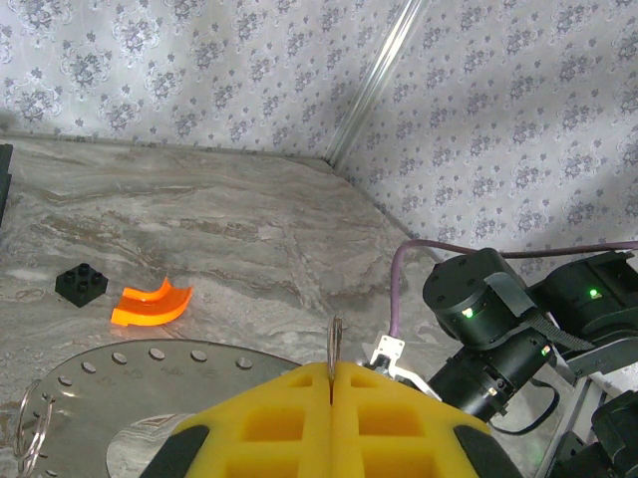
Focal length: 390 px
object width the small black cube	3.7 cm
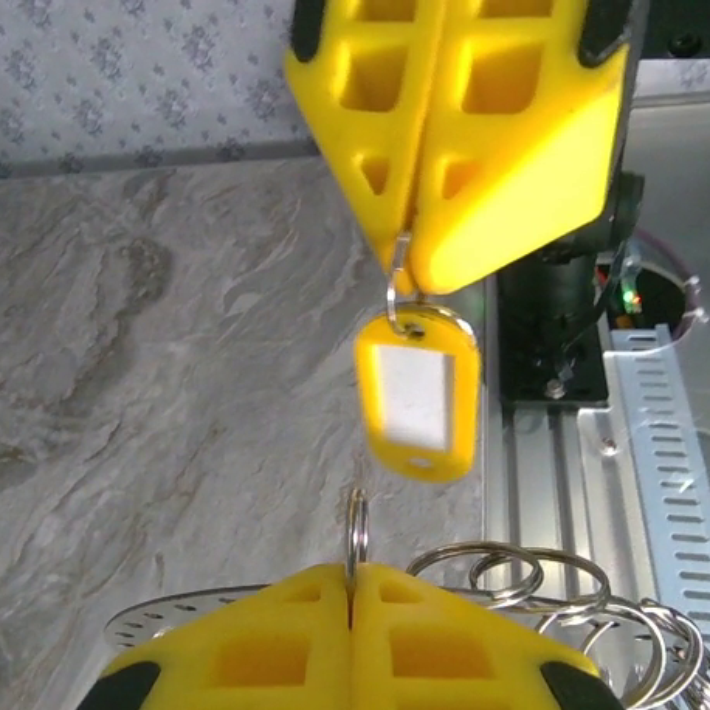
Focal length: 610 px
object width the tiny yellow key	2.1 cm
